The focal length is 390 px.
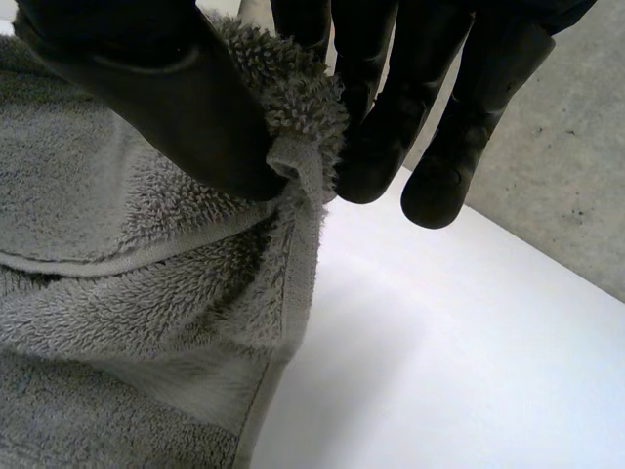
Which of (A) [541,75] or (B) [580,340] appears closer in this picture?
(B) [580,340]

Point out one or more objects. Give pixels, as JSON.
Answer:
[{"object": "terry cloth", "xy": [118, 294]}]

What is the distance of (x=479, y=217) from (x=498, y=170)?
0.082 m

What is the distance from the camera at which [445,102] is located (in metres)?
0.631

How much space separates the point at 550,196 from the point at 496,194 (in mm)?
75

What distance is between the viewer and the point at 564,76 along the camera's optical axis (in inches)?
20.88

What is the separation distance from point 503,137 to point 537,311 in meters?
0.290

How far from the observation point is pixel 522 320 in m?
0.406

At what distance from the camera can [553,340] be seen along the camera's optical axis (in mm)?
398

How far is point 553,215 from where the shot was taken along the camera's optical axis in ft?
1.879

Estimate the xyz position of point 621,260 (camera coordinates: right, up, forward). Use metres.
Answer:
(0.438, -0.041, 0.534)

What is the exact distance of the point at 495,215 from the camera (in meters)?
0.621

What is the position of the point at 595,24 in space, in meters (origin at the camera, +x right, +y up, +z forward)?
(0.375, 0.271, 0.501)

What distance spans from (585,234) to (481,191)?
15.7 cm

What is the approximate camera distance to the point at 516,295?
442 mm

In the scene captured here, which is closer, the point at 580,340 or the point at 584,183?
the point at 580,340

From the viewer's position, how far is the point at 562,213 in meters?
0.565
